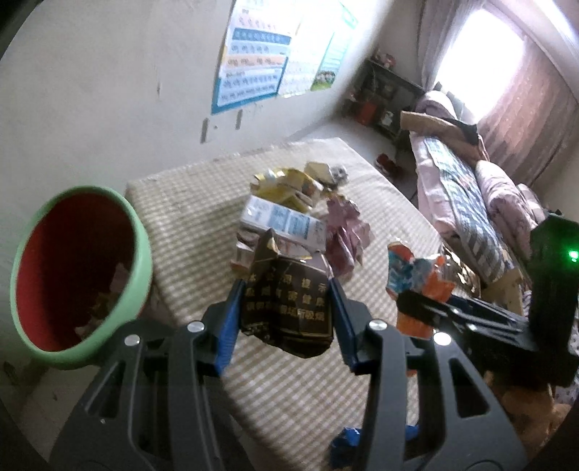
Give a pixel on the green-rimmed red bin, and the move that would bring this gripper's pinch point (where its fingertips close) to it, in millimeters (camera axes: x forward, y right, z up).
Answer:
(141, 254), offset (70, -157, 7)

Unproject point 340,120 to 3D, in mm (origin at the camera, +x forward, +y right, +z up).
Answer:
(2047, 534, 1096)

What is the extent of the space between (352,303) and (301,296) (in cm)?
2.6

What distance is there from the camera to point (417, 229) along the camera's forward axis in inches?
17.24

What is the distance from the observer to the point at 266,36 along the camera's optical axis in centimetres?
53.3

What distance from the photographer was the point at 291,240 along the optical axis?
265 millimetres

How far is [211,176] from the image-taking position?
348 millimetres

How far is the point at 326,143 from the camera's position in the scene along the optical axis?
545 millimetres

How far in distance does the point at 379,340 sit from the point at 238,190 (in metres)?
0.318

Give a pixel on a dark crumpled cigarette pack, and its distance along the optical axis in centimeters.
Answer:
(290,304), 10.4 centimeters

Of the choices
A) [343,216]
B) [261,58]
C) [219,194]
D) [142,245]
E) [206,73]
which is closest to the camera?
[142,245]

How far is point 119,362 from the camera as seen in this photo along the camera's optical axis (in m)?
0.050

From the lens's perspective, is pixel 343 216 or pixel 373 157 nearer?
pixel 343 216

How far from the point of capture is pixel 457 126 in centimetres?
111.3

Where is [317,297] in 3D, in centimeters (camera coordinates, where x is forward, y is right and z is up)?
(10.7, 1.5, -3.5)

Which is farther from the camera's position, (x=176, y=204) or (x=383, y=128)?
(x=383, y=128)

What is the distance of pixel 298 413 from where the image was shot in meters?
0.172

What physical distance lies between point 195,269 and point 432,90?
279.0 cm

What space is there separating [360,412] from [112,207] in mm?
408
